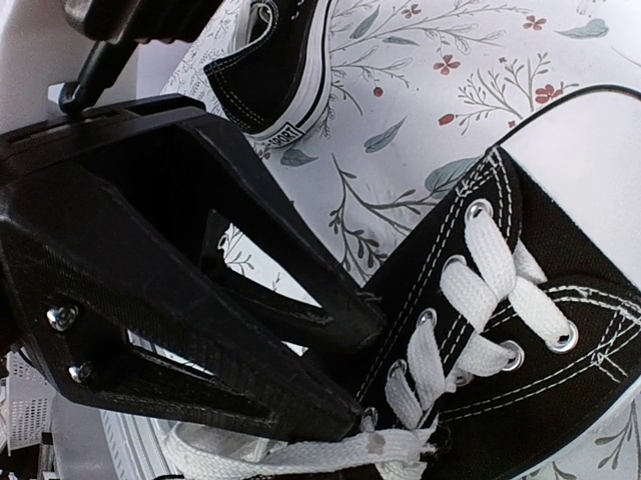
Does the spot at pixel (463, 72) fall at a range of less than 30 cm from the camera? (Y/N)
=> Y
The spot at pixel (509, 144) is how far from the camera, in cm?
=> 9.0 cm
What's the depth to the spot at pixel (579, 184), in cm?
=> 7.1 cm
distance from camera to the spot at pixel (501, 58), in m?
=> 0.135 m
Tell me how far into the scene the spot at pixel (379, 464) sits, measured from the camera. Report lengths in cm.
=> 7.1 cm
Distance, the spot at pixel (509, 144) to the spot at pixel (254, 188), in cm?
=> 7.6 cm
